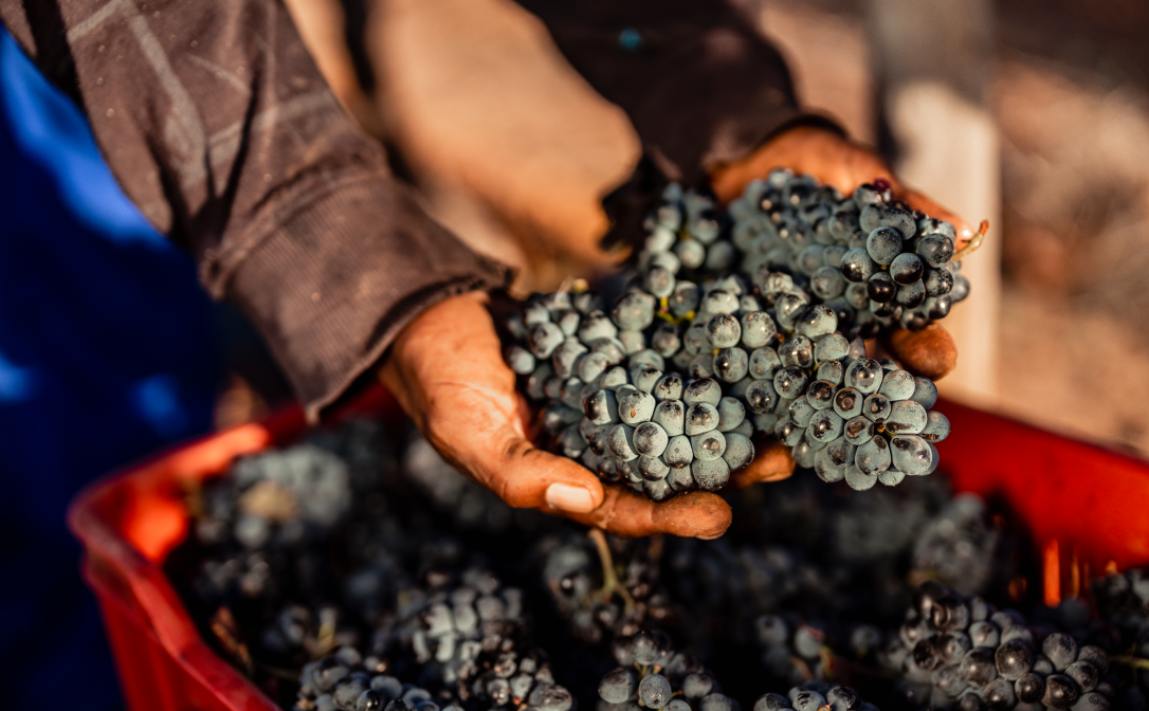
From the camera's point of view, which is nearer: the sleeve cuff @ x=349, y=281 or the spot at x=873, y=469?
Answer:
The spot at x=873, y=469
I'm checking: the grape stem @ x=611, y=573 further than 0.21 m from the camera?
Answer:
Yes
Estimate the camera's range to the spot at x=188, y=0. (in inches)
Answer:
~16.7 in
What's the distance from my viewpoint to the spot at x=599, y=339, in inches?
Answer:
~16.5 in
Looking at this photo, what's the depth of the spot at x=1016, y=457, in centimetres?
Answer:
~48.6 cm
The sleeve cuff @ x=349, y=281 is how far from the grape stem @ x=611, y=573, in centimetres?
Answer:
~17.6 cm
